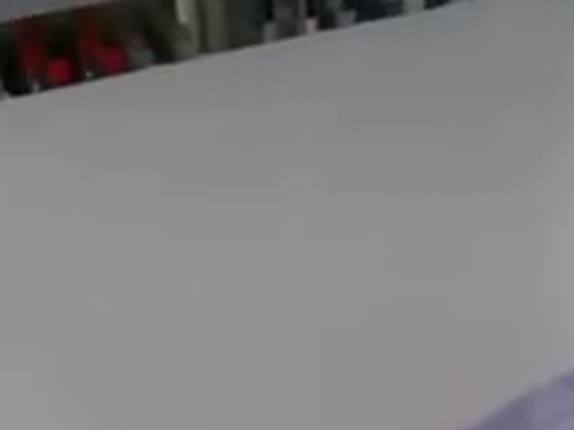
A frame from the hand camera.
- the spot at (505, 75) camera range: 60.4 centimetres.
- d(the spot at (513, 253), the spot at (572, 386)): 11.3 centimetres.
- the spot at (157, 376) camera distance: 34.7 centimetres.
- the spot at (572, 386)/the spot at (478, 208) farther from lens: The spot at (478, 208).
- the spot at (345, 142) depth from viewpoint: 52.4 centimetres.
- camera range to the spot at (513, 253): 42.5 centimetres.
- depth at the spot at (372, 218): 45.1 centimetres.
